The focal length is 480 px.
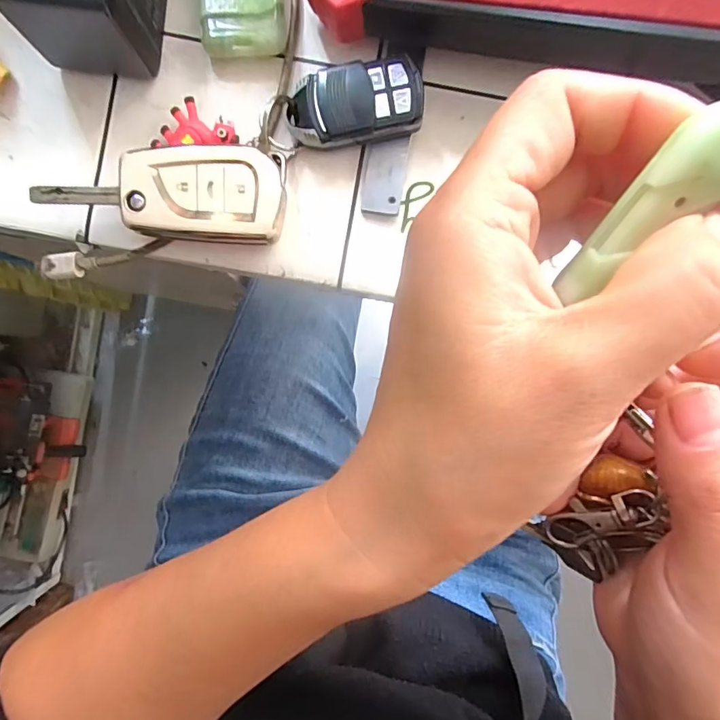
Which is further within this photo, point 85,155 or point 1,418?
point 1,418

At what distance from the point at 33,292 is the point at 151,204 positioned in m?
0.57

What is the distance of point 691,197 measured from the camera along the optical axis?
0.10 meters

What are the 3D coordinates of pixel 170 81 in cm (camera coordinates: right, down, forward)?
(-8.9, -13.1, 22.5)

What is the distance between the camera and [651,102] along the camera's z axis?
3.93 inches

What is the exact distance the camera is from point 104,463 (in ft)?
3.07

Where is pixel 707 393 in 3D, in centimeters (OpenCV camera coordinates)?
(8.2, 0.8, 11.3)

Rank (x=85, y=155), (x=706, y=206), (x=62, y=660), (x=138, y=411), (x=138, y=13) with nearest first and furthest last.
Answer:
1. (x=706, y=206)
2. (x=62, y=660)
3. (x=138, y=13)
4. (x=85, y=155)
5. (x=138, y=411)

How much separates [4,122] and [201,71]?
3.67 inches

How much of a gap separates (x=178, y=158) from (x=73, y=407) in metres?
0.81

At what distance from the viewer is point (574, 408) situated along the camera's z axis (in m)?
0.09

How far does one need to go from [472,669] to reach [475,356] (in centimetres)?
26.2

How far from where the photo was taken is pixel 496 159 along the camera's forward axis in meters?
0.10

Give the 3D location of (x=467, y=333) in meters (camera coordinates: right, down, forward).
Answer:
(0.021, -0.005, 0.096)

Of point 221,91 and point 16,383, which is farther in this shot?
point 16,383

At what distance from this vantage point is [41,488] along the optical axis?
839 mm

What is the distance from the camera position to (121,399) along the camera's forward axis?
93.4cm

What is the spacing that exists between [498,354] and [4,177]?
0.794ft

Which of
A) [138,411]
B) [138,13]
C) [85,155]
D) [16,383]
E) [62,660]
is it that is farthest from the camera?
[138,411]

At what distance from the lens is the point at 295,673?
238mm

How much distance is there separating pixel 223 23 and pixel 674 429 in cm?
23.6

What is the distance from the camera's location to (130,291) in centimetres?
88.9
